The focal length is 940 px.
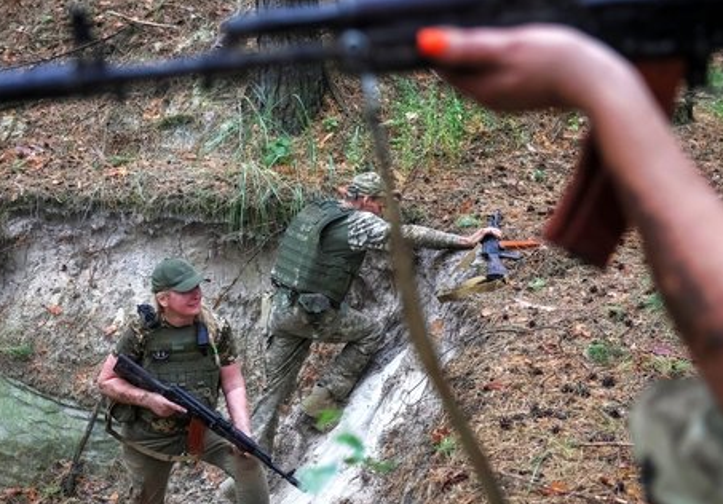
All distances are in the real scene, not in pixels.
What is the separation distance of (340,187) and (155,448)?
3243mm

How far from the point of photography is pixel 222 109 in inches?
399

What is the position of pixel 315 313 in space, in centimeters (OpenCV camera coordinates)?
(-38, 50, 762)

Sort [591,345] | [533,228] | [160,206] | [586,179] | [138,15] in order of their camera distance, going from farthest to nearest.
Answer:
1. [138,15]
2. [160,206]
3. [533,228]
4. [591,345]
5. [586,179]

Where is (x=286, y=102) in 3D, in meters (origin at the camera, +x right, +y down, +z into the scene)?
(-0.79, -1.56, 9.78)

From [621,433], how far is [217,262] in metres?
5.30

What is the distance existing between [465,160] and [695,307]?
26.4ft

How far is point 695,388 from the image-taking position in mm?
1683

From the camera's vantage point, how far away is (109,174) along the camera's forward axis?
9507 millimetres

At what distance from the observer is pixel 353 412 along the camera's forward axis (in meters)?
7.93

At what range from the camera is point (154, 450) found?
666 cm

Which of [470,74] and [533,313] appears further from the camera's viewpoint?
[533,313]

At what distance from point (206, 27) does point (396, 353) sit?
16.7 ft

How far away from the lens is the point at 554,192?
28.3 ft

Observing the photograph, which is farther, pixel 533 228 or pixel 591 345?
pixel 533 228

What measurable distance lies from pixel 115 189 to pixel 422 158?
10.1 ft

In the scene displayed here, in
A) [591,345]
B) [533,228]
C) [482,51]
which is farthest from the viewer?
[533,228]

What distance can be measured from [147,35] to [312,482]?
8.58m

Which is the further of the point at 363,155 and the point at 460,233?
the point at 363,155

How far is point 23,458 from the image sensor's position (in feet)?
27.6

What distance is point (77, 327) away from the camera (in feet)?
31.3

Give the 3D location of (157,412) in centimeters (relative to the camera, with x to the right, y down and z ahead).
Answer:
(-140, 110, 637)

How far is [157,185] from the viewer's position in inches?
363
